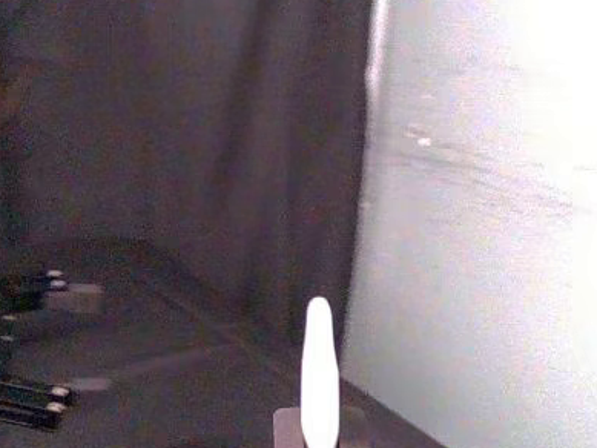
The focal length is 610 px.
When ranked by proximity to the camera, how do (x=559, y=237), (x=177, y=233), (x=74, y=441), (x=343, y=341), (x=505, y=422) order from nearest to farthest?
1. (x=74, y=441)
2. (x=559, y=237)
3. (x=505, y=422)
4. (x=177, y=233)
5. (x=343, y=341)

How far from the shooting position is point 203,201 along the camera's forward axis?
887 mm

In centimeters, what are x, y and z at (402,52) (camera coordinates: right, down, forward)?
(14.6, -24.1, 84.7)

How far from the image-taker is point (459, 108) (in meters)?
0.790

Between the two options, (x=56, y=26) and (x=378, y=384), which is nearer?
(x=56, y=26)

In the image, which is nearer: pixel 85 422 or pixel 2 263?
pixel 85 422

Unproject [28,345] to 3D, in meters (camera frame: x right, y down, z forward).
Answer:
(-0.254, 0.115, 0.562)

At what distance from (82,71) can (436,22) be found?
471 mm

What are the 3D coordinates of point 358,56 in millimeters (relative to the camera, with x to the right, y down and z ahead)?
(84, -238, 848)

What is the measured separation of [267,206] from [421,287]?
0.253m

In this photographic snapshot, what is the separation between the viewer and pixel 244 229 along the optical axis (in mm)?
916

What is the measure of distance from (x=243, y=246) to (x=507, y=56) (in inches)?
17.93

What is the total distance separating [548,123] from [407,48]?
0.761 ft

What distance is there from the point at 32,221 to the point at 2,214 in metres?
0.041

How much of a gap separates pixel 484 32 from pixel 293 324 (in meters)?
0.507

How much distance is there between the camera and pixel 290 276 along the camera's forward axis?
94.5cm

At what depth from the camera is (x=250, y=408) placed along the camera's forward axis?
506 mm

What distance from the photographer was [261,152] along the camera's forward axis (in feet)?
2.896

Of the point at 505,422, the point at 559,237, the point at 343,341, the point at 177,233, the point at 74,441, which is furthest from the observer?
the point at 343,341

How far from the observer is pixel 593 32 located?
0.655m

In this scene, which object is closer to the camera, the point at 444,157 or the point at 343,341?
the point at 444,157

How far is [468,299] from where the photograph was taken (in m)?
0.815

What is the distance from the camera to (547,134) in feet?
2.319
